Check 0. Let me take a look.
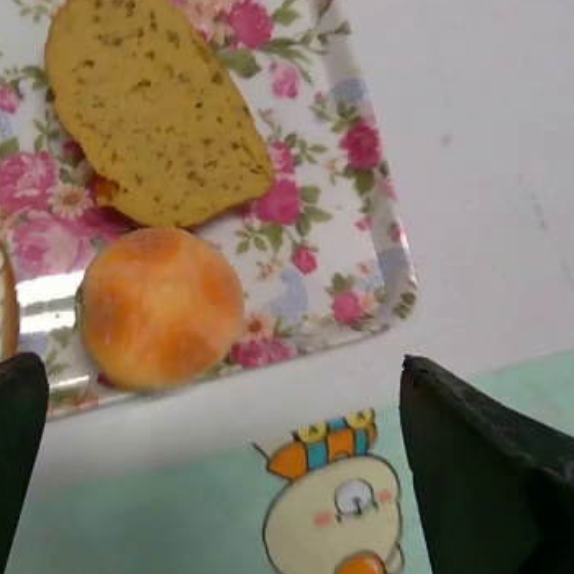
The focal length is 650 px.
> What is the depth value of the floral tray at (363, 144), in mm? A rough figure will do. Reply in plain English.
I'd estimate 318 mm.
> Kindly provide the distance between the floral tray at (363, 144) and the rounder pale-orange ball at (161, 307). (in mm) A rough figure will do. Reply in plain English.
About 142 mm apart.
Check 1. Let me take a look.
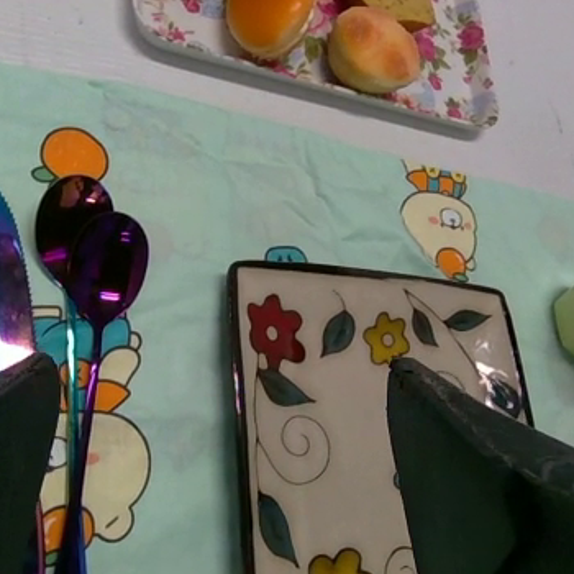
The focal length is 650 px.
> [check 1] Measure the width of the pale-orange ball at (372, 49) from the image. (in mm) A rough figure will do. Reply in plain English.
I'd estimate 61 mm.
